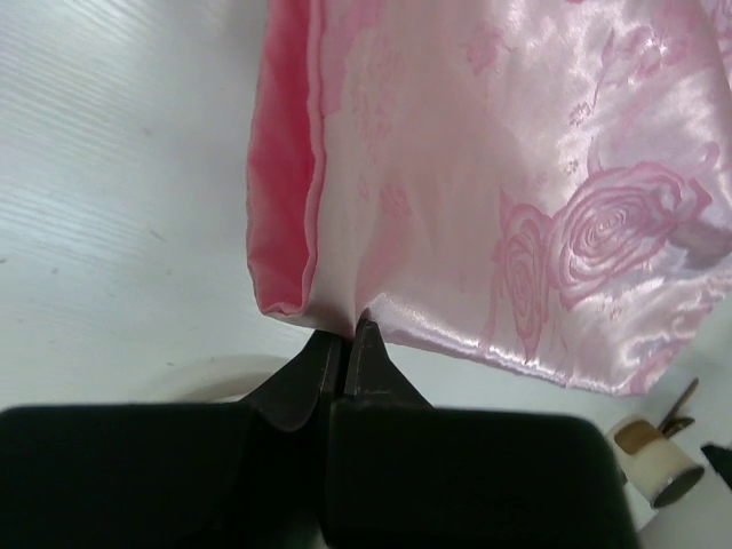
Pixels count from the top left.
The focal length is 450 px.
which nearer point (451, 424) or point (9, 256):
point (451, 424)
farther object (point (336, 37) | point (653, 333)):
point (653, 333)
point (211, 339) depth value:
29.4 centimeters
estimated 3D distance, point (9, 256) to point (211, 339):
11.6 centimeters
